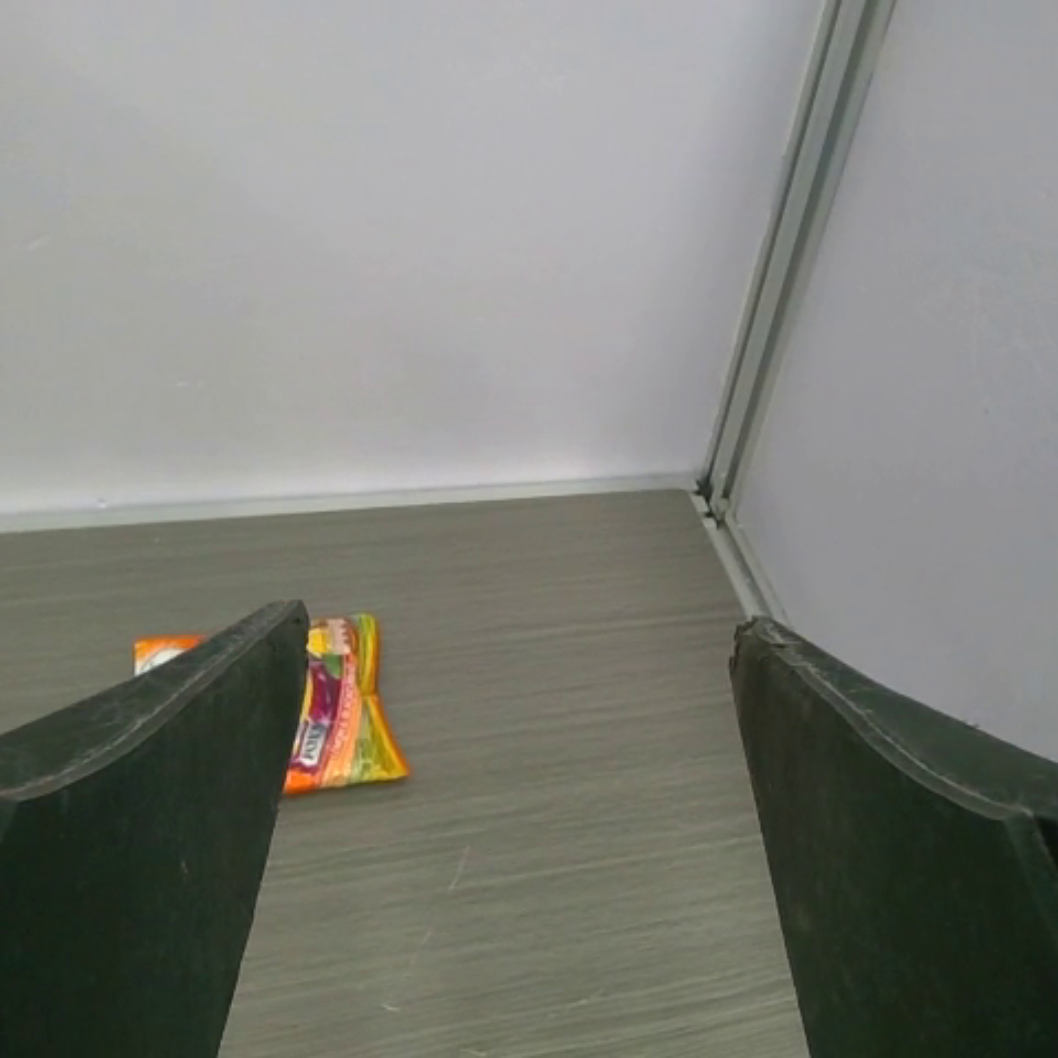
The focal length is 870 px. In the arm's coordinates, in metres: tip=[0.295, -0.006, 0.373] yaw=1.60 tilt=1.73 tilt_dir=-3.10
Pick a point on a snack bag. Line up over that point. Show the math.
Snack bag: pixel (336, 715)
Spot straight below the gripper: below the image
Offset right in the image ~ -0.103 m
Offset up in the image ~ 0.222 m
Image right, in the arm's axes = (cos(yaw), sin(yaw)) = (cos(1.60), sin(1.60)) = (-0.029, 1.000)
Image up, in the arm's axes = (-sin(yaw), cos(yaw)) = (-1.000, -0.029)
Move = offset right * image right + offset up * image up = -0.103 * (-0.029, 1.000) + 0.222 * (-1.000, -0.029) = (-0.219, -0.109) m
New position = tip + move = (0.295, -0.006) + (-0.219, -0.109) = (0.076, -0.115) m
Distance to move = sqrt((-0.219)**2 + (-0.109)**2) = 0.245 m
Lined up already (within 0.02 m)? 0.245 >= 0.02, so no
